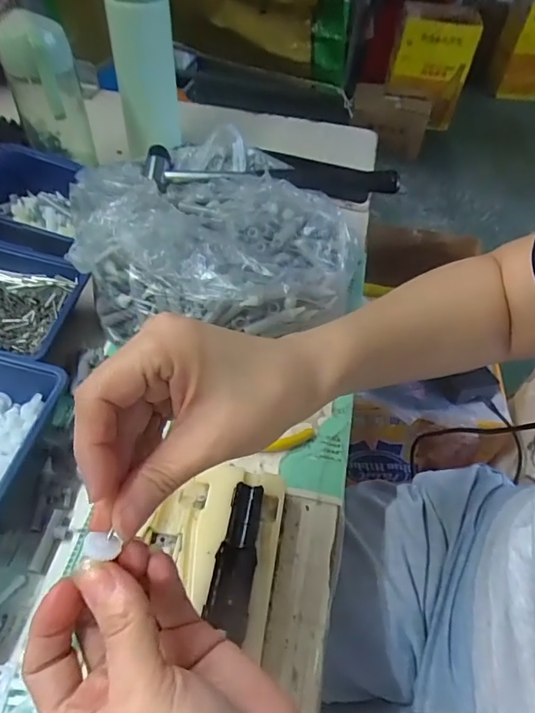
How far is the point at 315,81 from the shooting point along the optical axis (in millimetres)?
814

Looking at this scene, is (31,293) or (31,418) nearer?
(31,418)

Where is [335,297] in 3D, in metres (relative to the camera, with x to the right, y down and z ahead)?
(0.054, -0.046, 0.378)

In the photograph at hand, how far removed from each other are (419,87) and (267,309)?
1.959 meters

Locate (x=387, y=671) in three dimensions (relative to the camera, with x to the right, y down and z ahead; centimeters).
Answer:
(8.8, 23.1, 35.1)

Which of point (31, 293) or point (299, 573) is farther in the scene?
point (31, 293)

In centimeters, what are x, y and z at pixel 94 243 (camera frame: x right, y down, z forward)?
(-12.7, -8.3, 35.2)

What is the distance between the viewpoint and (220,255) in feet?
1.159

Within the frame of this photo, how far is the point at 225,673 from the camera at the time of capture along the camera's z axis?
7.34 inches

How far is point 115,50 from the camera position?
0.505 metres

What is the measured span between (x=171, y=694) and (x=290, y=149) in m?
0.718

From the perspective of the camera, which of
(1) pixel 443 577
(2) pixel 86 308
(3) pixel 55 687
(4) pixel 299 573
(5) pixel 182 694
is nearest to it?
(5) pixel 182 694

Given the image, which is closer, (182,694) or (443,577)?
(182,694)

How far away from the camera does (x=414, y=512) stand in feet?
1.316

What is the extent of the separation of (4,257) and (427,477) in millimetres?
421

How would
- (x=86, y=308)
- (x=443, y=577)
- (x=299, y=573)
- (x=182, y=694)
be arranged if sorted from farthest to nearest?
(x=86, y=308), (x=443, y=577), (x=299, y=573), (x=182, y=694)

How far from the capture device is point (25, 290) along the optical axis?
398 mm

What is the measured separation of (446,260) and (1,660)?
0.999m

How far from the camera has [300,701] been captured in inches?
10.15

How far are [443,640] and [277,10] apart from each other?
2.469 ft

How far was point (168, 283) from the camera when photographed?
35.2 cm

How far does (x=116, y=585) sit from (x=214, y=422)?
0.226 feet

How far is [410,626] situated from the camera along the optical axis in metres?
0.350
